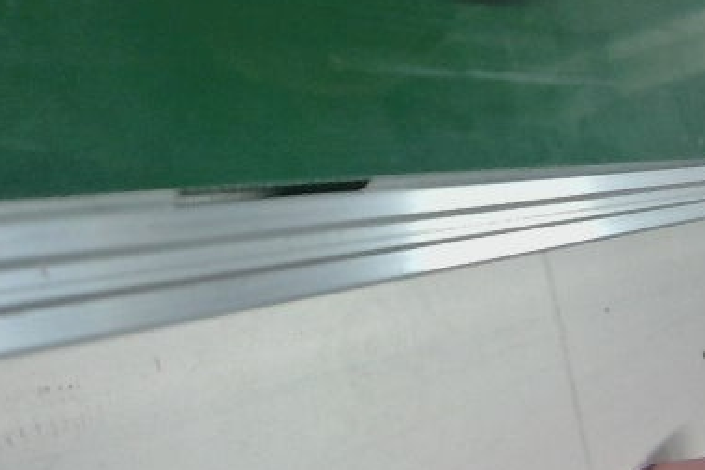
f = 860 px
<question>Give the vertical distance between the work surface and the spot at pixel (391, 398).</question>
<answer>0.0 centimetres.</answer>
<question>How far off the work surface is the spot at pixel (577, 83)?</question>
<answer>19.9 centimetres.</answer>
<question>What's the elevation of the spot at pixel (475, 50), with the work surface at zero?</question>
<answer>20.0 centimetres.</answer>
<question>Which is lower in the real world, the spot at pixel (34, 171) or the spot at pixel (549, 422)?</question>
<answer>The spot at pixel (549, 422).</answer>
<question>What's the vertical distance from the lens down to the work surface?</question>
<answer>31.9 centimetres.</answer>
